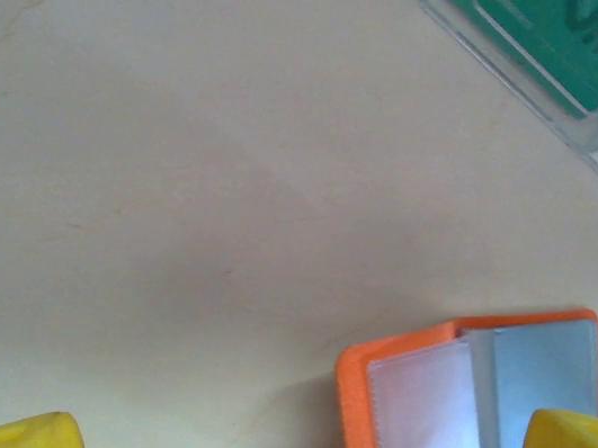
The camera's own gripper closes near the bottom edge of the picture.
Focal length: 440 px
> Forward gap along the gripper's pointing direction between gripper tips and the teal credit card (inches)?
4.8
> Going by the picture from the wrist, should the gripper shift up or shift down to point at the teal credit card?
up
> left/right distance from the fingertips to the teal credit card
Answer in inches.
right by 4.4
